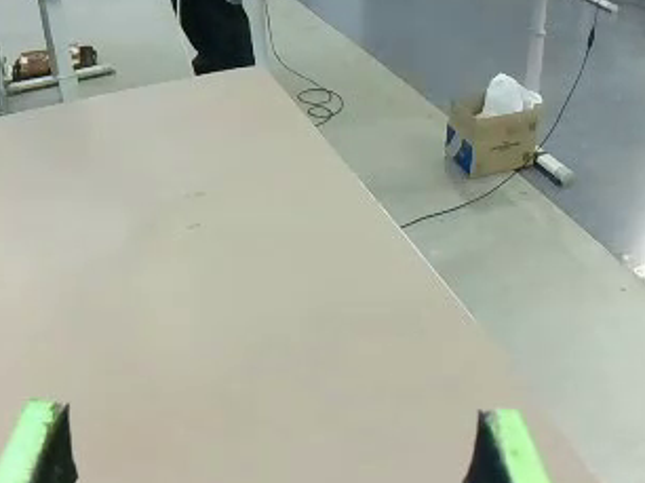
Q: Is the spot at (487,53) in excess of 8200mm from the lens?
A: nope
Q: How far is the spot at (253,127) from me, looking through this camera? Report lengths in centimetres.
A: 95.3cm
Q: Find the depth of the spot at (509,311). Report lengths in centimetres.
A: 206.8cm
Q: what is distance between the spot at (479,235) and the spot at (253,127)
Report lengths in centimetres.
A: 153.5cm
